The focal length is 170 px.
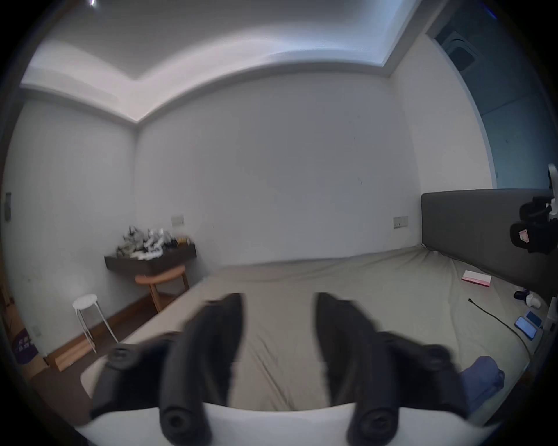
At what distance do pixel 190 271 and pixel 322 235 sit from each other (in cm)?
140.6

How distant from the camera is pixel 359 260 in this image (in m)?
1.229

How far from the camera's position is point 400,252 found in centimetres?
118.1

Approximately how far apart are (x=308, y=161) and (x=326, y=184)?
9.74 inches

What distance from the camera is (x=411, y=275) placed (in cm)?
78.1

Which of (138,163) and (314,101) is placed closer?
(314,101)

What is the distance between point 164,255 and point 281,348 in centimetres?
113.4

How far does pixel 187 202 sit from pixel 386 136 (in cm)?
204.2

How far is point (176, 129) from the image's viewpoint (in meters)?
1.413

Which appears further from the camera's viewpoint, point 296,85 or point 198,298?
point 296,85

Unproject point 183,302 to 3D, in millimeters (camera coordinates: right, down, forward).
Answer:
(-588, 486, 830)

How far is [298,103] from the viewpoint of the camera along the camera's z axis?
1.259 m

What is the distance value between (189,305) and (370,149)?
5.964 ft

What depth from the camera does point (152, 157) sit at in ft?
4.856

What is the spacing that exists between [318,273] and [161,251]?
1269mm

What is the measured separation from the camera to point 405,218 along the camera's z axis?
4.108 ft

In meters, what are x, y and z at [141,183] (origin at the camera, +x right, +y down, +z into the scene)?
(-1.689, -0.496, 1.534)

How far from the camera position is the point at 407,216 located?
1.247m

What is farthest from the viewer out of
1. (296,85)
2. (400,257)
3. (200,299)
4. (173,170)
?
(173,170)

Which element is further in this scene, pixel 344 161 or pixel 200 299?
pixel 344 161

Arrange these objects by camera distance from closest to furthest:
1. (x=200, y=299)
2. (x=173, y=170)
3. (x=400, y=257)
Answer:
1. (x=200, y=299)
2. (x=400, y=257)
3. (x=173, y=170)

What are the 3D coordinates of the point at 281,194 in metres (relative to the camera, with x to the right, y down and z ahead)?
(0.019, -0.244, 1.375)

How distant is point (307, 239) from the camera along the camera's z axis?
1.387 meters
